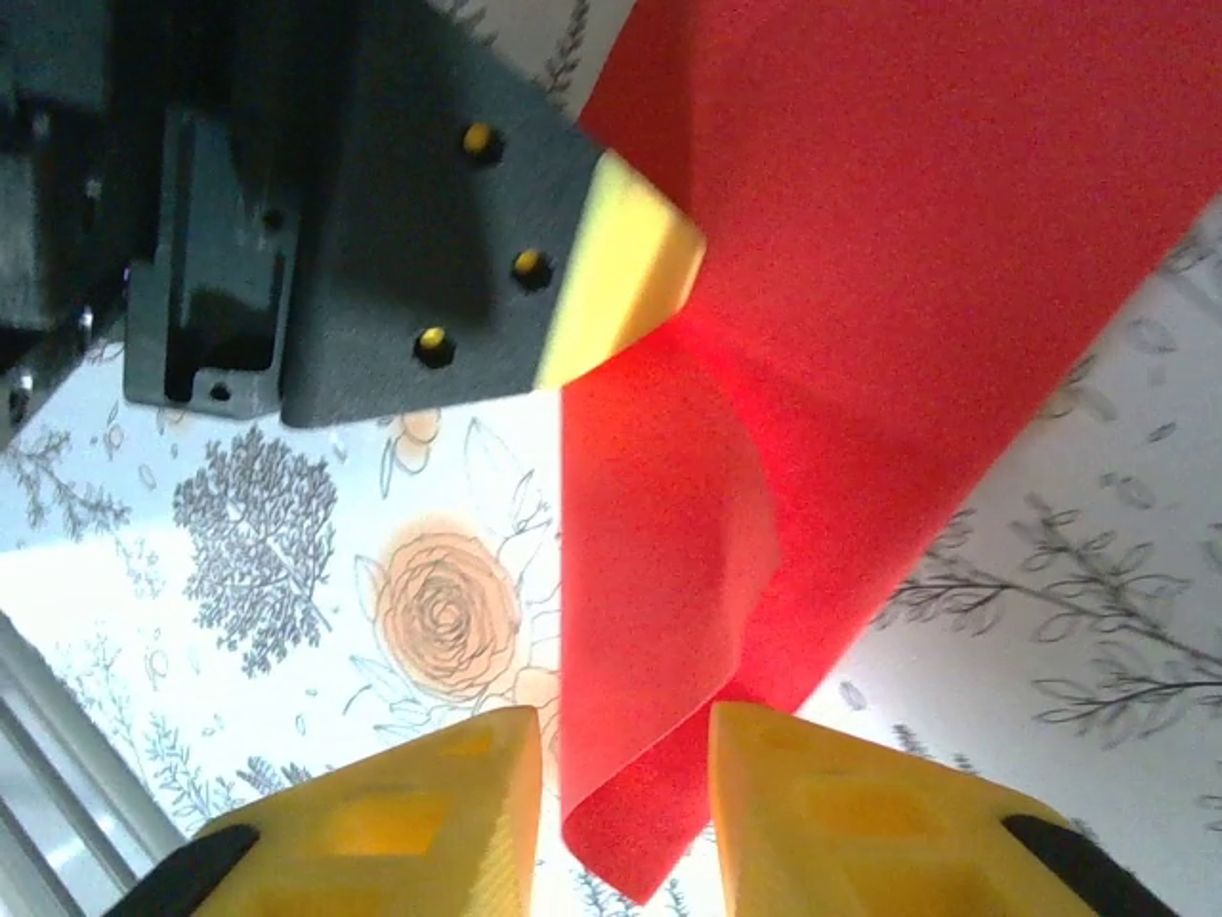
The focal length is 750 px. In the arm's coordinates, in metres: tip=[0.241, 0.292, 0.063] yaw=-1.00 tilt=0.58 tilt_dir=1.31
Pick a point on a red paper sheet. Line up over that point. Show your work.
Red paper sheet: at (930, 190)
Where the gripper would land: (712, 660)
Error right in the picture: about 0.035 m
Error up in the picture: about 0.077 m
Picture right, in the arm's axes = (cos(yaw), sin(yaw)) = (cos(-1.00), sin(-1.00)) = (0.540, -0.841)
Picture up, in the arm's axes = (-sin(yaw), cos(yaw)) = (0.841, 0.540)
Move = error right * picture right + error up * picture up = 0.035 * (0.540, -0.841) + 0.077 * (0.841, 0.540) = (0.084, 0.012) m
Goal = tip + move = (0.241, 0.292) + (0.084, 0.012) = (0.325, 0.304) m
Length of the move = sqrt(0.084^2 + 0.012^2) = 0.085 m
Already lined up (within 0.02 m)? 0.085 >= 0.02, so no
